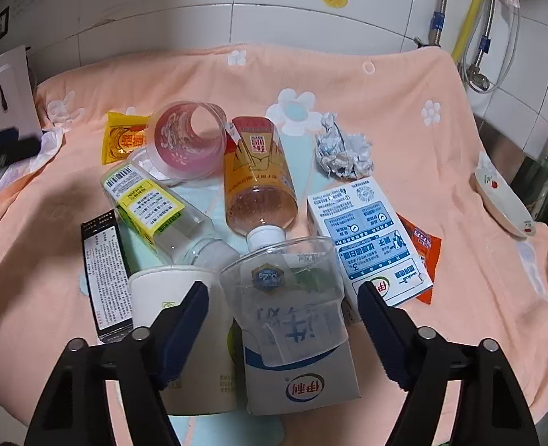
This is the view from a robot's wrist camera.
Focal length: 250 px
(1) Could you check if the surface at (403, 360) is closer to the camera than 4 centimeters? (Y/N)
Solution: N
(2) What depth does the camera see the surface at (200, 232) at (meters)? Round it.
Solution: 0.17
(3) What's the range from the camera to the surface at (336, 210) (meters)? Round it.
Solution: 0.19
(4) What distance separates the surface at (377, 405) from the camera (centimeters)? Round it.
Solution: 13
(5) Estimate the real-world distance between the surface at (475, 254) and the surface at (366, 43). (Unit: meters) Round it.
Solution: 0.40
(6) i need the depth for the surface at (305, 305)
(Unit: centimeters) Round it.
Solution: 15
